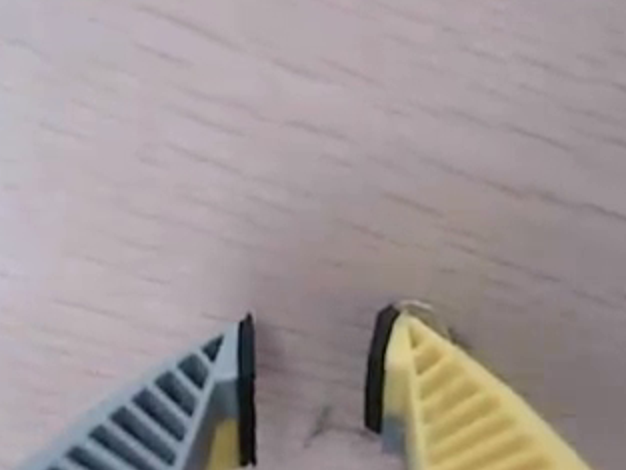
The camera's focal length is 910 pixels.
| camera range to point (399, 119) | 10.6 cm |
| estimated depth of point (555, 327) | 11.6 cm |
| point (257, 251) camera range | 11.2 cm |
